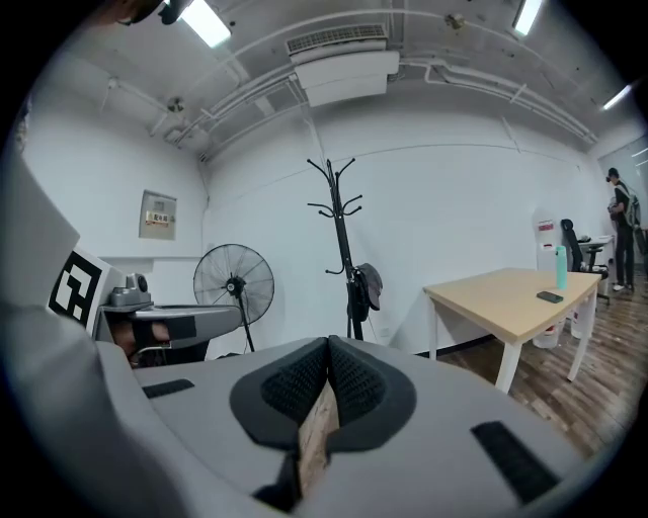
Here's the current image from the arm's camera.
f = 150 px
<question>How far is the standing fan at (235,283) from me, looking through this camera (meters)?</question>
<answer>roughly 1.43 m</answer>
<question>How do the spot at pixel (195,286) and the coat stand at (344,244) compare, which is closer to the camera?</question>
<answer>the coat stand at (344,244)</answer>
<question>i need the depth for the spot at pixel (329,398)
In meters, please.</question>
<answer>roughly 1.11 m</answer>
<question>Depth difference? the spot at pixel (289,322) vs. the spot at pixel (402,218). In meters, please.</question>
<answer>roughly 0.31 m</answer>
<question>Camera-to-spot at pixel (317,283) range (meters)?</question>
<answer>roughly 1.61 m</answer>
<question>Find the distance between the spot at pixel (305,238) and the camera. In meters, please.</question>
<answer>roughly 1.63 m</answer>
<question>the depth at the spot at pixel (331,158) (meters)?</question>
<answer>roughly 1.56 m</answer>
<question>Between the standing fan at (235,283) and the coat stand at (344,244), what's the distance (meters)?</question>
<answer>roughly 1.19 m</answer>
